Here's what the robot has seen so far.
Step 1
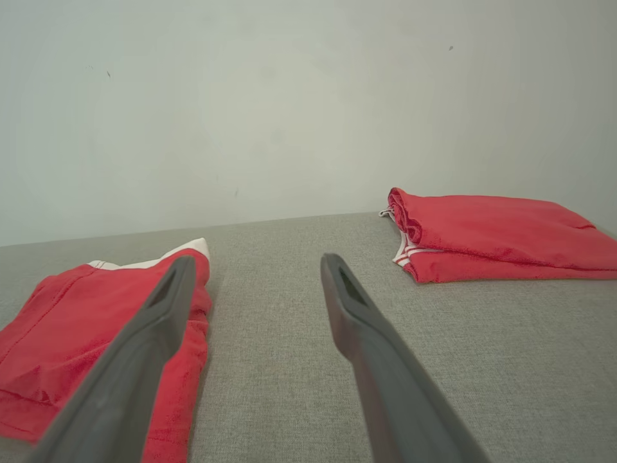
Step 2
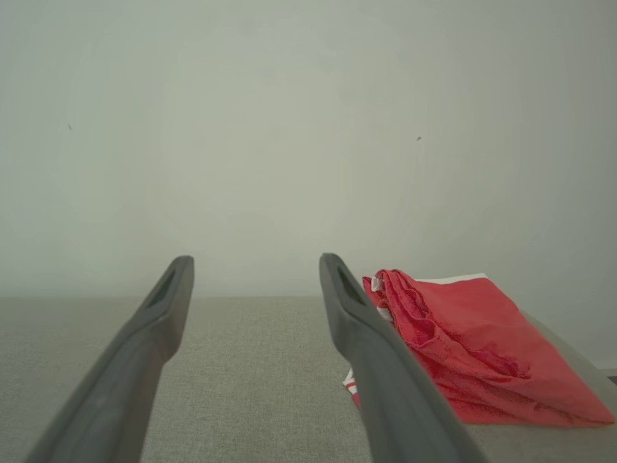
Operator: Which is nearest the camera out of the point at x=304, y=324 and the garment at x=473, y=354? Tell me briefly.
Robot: Closer: the garment at x=473, y=354
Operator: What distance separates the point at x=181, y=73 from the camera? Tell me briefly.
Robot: The point at x=181, y=73 sits about 48.7 cm away.
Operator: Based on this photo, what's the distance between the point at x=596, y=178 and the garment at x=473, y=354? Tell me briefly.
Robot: About 47.5 cm.
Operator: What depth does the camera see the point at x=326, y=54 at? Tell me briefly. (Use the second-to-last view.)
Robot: Depth: 53.9 cm.
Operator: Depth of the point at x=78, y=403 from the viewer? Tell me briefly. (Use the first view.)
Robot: The camera is 5.2 cm from the point at x=78, y=403.
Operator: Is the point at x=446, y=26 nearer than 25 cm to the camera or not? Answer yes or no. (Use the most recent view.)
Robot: no
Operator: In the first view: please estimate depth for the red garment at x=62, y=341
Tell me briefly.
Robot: It's about 20.1 cm away.
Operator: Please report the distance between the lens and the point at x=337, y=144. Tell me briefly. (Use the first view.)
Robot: Depth: 59.5 cm.
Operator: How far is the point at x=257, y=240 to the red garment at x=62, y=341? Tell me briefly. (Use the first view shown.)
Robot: Somewhere around 24.6 cm.
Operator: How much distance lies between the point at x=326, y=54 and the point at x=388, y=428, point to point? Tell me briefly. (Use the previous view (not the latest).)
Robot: Just about 57.8 cm.
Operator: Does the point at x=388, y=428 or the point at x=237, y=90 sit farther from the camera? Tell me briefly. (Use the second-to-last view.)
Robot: My answer is the point at x=237, y=90.
